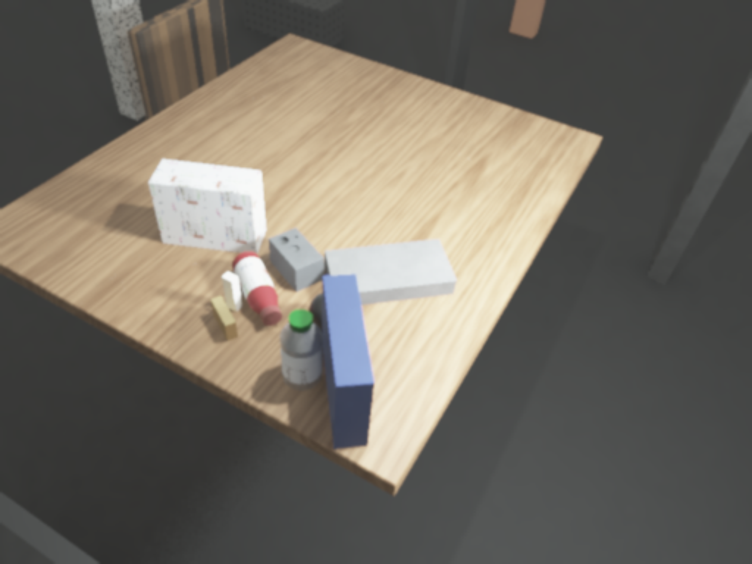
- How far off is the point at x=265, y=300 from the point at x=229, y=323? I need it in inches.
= 2.5
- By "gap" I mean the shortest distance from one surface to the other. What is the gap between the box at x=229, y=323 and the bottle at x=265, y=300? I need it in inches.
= 1.3
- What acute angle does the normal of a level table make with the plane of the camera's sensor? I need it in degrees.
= 46
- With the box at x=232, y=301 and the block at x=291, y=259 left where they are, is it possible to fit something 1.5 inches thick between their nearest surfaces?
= Yes
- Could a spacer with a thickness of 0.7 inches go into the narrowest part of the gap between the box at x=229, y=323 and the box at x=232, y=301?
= No
